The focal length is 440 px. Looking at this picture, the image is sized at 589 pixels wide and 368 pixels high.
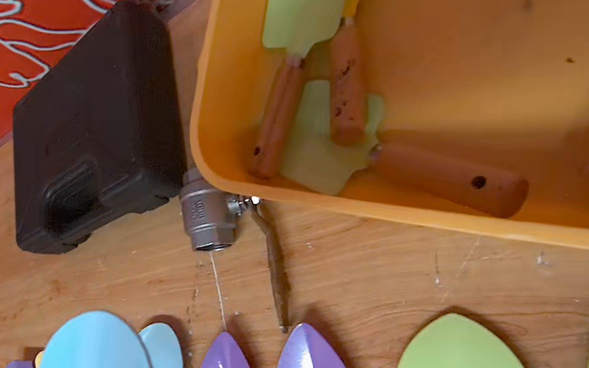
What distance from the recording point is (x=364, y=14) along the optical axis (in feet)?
1.184

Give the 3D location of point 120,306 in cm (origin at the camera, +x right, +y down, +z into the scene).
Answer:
(-18.5, 12.1, 43.1)

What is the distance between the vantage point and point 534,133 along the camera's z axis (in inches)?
11.60

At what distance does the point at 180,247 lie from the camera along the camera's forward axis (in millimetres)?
406

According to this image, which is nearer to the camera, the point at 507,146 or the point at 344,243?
the point at 507,146

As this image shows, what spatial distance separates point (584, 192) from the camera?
0.278m

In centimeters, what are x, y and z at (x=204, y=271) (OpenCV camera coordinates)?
(-8.2, 7.4, 38.7)

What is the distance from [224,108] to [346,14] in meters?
0.105

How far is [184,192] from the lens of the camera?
0.358 meters

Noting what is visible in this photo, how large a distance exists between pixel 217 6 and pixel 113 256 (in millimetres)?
265

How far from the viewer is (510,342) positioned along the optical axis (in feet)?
0.908

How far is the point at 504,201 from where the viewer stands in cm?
26.3

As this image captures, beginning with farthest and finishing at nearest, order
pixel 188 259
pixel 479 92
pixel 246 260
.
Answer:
pixel 188 259 > pixel 246 260 > pixel 479 92

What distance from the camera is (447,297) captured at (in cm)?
29.6

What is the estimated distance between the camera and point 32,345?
0.496m

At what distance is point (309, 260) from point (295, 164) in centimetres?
6.9

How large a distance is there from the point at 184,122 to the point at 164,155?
0.054m

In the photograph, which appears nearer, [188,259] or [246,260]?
[246,260]

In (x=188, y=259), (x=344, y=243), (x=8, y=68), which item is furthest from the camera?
(x=8, y=68)

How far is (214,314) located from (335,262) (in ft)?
0.384

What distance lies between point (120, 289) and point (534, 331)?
0.353m

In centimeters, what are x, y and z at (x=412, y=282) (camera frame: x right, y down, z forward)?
(7.2, 6.1, 30.7)

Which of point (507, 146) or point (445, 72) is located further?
point (445, 72)
